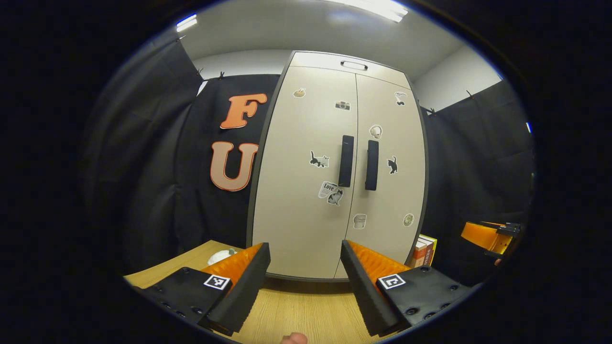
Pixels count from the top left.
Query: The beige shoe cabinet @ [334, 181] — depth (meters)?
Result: 0.39 meters
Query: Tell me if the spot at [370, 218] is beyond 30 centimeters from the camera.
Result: Yes
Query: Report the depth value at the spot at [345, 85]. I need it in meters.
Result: 0.43 meters
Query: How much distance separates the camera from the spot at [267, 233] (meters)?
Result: 0.38 meters
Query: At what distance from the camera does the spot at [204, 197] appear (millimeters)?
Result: 800 millimeters
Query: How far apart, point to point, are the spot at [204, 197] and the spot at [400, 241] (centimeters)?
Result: 102 centimeters
